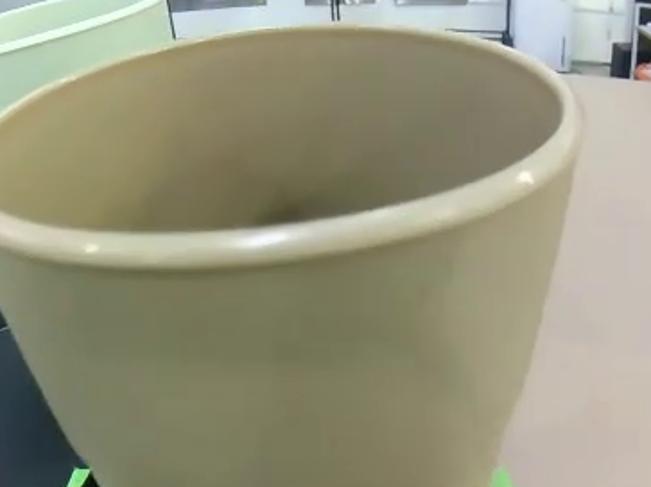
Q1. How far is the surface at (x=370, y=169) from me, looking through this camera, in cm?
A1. 11.3cm

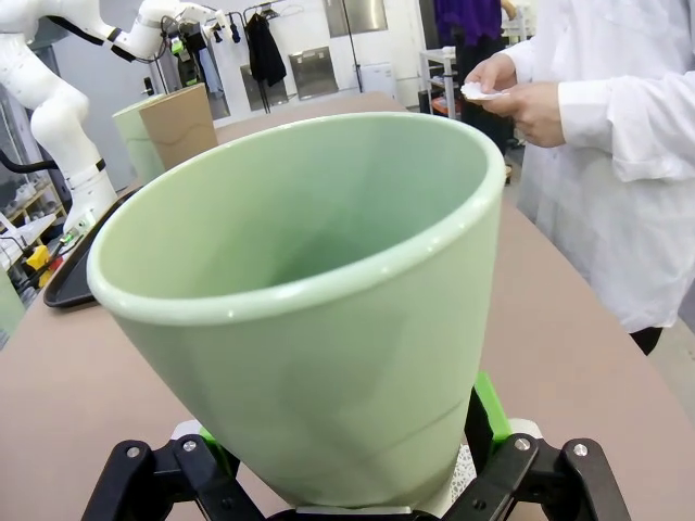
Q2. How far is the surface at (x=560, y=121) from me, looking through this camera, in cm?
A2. 37.0cm

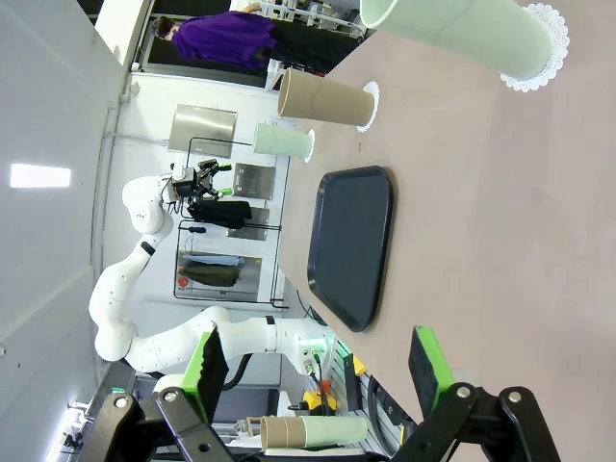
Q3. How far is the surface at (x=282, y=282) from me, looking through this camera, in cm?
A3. 449.1cm

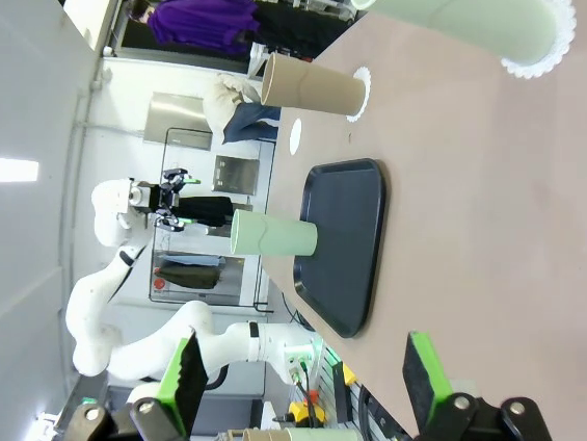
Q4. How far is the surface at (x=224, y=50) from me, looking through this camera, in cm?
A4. 250.2cm

